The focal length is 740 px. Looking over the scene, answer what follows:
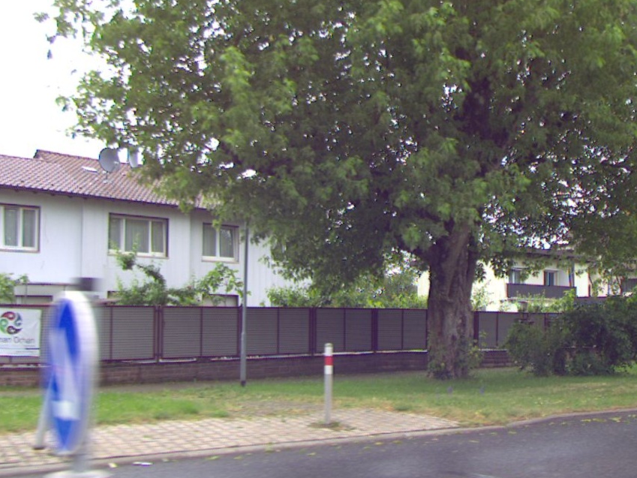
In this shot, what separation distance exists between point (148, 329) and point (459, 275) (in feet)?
25.3

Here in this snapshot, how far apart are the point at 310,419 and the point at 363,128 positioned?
5554 mm

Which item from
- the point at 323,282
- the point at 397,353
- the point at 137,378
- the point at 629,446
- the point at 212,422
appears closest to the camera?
the point at 629,446

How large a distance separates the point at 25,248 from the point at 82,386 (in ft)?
47.1

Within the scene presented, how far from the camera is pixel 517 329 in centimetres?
2017

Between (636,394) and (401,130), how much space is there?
5.63 m

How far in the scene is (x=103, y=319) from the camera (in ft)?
55.3

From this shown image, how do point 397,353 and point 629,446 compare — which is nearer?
point 629,446

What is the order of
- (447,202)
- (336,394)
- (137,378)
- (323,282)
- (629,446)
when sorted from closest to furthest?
1. (629,446)
2. (336,394)
3. (447,202)
4. (137,378)
5. (323,282)

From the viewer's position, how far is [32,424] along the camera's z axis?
7.62 meters

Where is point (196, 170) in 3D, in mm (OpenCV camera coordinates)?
(-2049, -1088, 12512)

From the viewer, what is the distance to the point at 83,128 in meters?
13.0

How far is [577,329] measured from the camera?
19307 millimetres

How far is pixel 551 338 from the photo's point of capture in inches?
769

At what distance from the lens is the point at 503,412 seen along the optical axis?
8908 millimetres

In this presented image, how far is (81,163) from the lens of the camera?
30978 mm

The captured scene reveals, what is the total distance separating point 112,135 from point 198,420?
19.6ft

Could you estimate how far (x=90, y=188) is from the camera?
2756cm

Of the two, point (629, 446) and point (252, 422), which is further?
point (252, 422)

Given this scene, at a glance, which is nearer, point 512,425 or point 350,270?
point 512,425

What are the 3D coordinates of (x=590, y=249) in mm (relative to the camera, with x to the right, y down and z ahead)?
(8029, 317, 21734)

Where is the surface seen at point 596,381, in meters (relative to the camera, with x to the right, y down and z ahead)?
(4.94, 2.44, 12.95)

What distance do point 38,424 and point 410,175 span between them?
24.2 ft
